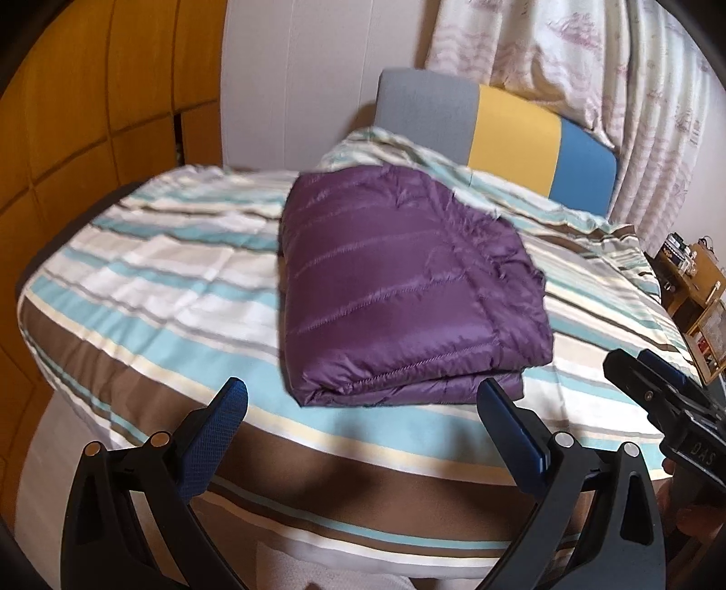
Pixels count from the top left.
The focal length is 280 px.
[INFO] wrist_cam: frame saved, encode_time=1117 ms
Report the depth value at the surface at (414, 363). I need it in centimeters.

19.2

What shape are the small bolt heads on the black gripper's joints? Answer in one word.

Round

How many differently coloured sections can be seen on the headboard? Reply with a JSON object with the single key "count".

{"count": 3}

Along the viewing direction, how far away is the padded headboard at (494, 122), in centimeters?

81.3

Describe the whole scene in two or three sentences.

A folded, quilted purple item lies on a bed with striped bedding in a bedroom. The bed has a multicoloured padded headboard, with a patterned curtain behind it and orange-brown panels to the left. Black gripper parts with dark blue pads show at the bottom of the view, and another black device is at the right edge.

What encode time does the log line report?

The log line reports an encode time of 1117 ms.

